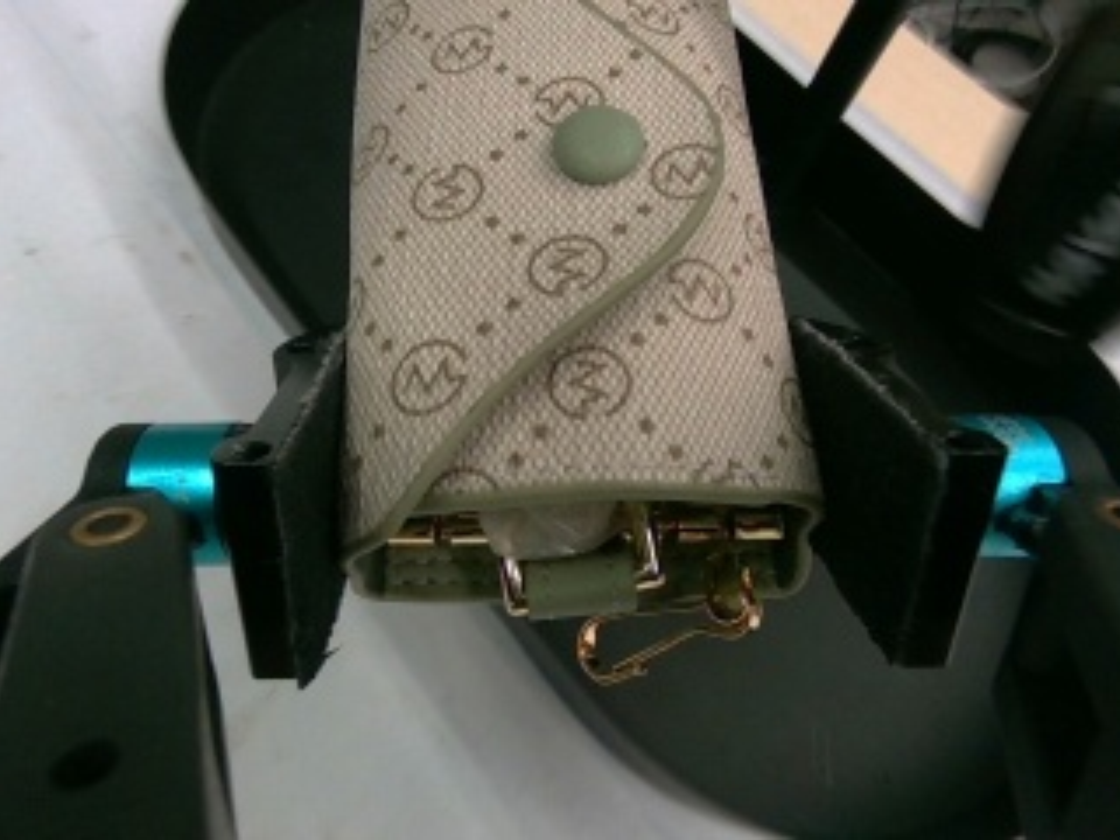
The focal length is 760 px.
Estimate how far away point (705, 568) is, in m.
0.090
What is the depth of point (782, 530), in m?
0.090
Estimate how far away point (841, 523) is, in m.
0.088
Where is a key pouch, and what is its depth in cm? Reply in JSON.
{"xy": [568, 299], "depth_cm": 8.5}
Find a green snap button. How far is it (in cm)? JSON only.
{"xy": [600, 141], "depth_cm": 9.0}
